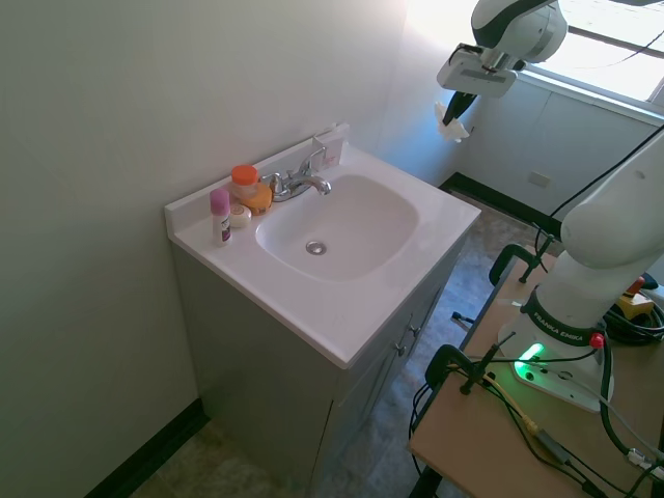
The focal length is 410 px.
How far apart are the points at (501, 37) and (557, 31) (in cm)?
10.5
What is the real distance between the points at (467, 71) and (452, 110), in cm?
10.8
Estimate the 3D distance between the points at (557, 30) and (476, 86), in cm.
21.1
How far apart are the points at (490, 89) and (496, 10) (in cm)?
26.5
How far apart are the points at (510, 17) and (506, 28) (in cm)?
2.5
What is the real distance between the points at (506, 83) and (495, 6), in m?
0.281
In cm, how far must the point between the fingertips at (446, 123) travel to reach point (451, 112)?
4.0
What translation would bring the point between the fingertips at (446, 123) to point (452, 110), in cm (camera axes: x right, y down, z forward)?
0.3, -2.0, -4.2
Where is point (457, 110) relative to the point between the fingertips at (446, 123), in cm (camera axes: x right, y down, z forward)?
1.3, -2.0, -4.3
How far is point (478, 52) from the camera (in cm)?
87.2
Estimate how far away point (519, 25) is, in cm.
71.8
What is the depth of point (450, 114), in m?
0.995
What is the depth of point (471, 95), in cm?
96.2
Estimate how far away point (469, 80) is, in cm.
91.2
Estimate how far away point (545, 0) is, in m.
0.643
